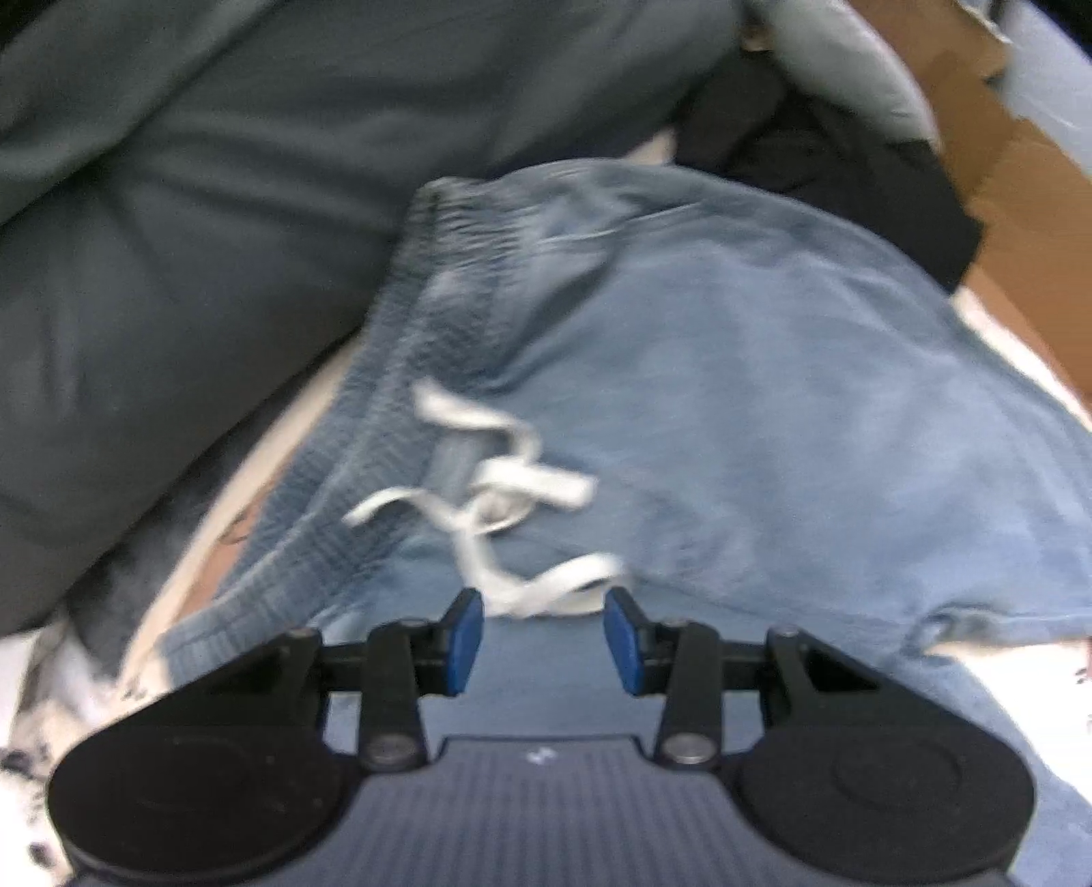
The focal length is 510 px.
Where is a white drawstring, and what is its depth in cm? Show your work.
Pixel: (510, 484)
Opposite edges: (461, 575), (541, 453)
Apparent size = √((541 − 461)² + (575 − 453)²) = 146 px
True size ≈ 6.5 cm
Distance = focal length × true size / apparent size = 510 × 6.5 / 146 = 22.7 cm
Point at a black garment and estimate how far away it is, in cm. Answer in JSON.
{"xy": [749, 127], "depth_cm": 25.6}
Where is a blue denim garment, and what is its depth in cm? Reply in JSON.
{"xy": [802, 441], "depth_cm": 23.0}
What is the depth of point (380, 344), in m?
0.238
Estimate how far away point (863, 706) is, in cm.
6.1
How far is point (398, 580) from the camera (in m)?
0.212
